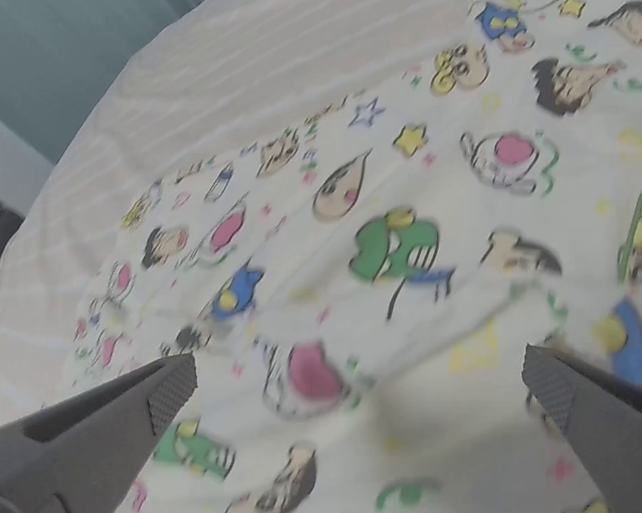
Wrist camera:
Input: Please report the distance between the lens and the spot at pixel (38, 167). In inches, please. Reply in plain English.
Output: The spot at pixel (38, 167) sits 76 inches from the camera.
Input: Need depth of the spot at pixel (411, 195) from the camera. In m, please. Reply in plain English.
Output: Relative to the camera, the spot at pixel (411, 195) sits at a depth of 0.19 meters.
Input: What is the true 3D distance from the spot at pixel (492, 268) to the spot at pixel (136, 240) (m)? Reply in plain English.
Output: From the spot at pixel (492, 268) to the spot at pixel (136, 240) it is 0.33 meters.
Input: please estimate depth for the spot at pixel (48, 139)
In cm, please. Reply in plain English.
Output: The spot at pixel (48, 139) has a depth from the camera of 184 centimeters.
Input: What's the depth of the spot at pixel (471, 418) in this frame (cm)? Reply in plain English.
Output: The camera is separated from the spot at pixel (471, 418) by 12 centimeters.
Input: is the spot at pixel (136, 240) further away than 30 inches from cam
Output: nope
